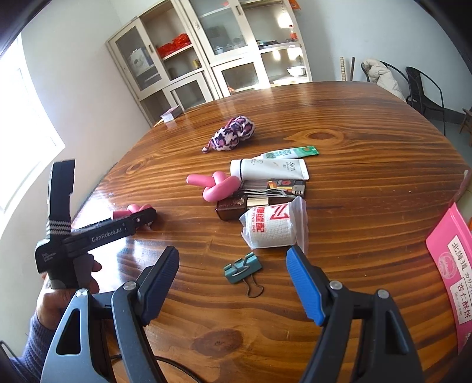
the teal binder clip distance from viewpoint: 5.9 in
the green-and-white tube at [291, 152] depth value: 9.7 in
the white tube at [268, 169] real-world length: 4.0 in
Distance (the black flat pack at [273, 186], the white tube at [268, 169]): 1.0 in
the white tube at [268, 169] distance to camera: 8.7 in
